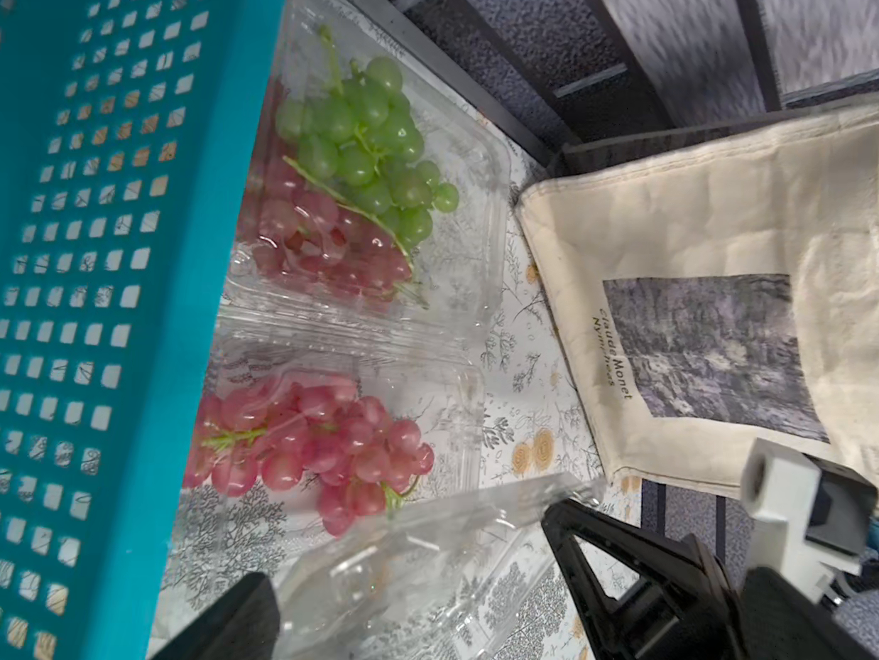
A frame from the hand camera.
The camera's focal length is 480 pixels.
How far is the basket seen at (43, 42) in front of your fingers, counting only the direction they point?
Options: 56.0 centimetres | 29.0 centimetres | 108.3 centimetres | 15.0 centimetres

15.0 centimetres

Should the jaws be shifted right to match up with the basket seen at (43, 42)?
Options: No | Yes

No

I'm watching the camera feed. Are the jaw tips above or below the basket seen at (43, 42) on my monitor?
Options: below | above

below

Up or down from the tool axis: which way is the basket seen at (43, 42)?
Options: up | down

up

